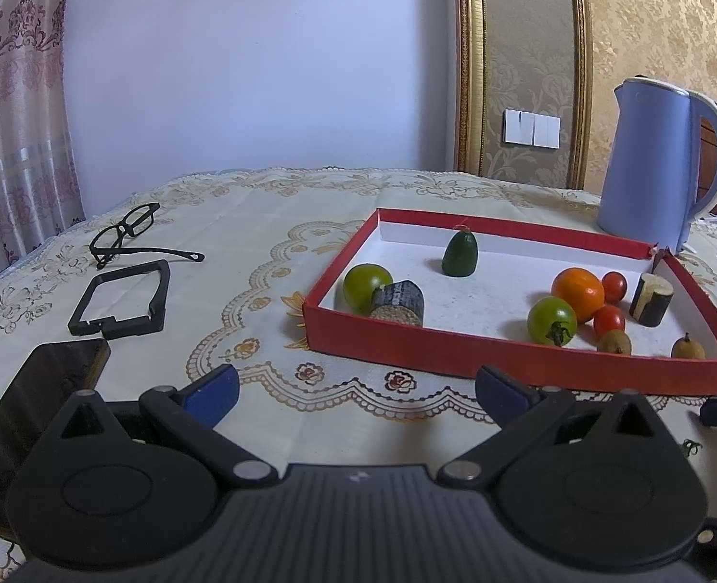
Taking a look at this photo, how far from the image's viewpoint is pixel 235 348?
22.2 centimetres

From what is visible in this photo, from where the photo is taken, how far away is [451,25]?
2.357ft

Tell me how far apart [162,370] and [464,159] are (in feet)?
2.803

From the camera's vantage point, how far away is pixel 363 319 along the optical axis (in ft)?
0.644

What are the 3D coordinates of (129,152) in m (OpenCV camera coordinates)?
(-0.716, -0.427, 0.894)

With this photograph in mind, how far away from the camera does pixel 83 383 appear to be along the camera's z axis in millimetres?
172

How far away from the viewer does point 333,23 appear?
2.472 ft

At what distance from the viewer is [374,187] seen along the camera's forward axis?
0.548 meters

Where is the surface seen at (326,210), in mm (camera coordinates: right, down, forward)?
(-41, -106, 461)

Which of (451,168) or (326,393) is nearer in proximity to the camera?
(326,393)

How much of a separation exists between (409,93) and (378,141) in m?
0.163

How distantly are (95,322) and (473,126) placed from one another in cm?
87.7

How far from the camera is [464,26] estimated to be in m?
0.672

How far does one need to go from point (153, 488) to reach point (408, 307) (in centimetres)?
17.1

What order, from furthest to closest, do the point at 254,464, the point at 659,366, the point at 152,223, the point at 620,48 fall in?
the point at 620,48
the point at 152,223
the point at 659,366
the point at 254,464

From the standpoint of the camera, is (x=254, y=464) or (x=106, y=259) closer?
(x=254, y=464)

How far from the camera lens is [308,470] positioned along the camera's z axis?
0.203 feet

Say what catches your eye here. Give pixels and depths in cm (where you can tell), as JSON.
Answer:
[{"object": "dark green avocado", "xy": [460, 261], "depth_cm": 29.1}, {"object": "dark phone", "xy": [41, 399]}, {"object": "blue kettle", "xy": [657, 163]}, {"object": "red tray", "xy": [513, 354], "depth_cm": 17.6}]
